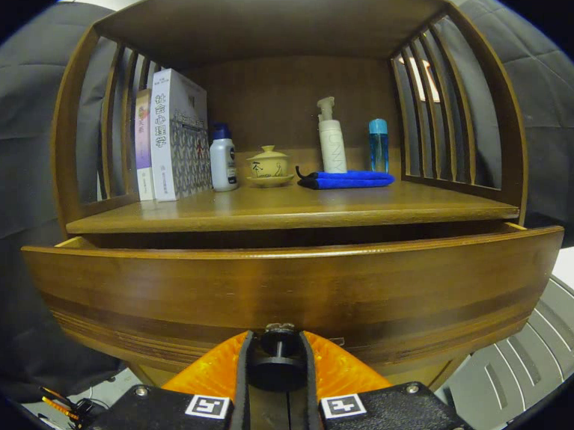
- How far does the camera sit from the point at <187, 382>?
a) 0.21 m
b) 0.12 m
c) 0.07 m
- c
- Tell me the distance between the camera and the point at <156, 347>.
a) 0.55 m
b) 0.29 m
c) 1.04 m
d) 0.15 m
- d
- How far away does the point at <202, 164> sit from the point where this was shot?
a) 0.71 m
b) 0.45 m
- b
- closer to camera: the point at <318, 75> or the point at <338, 315>?
a) the point at <318, 75>
b) the point at <338, 315>
- b
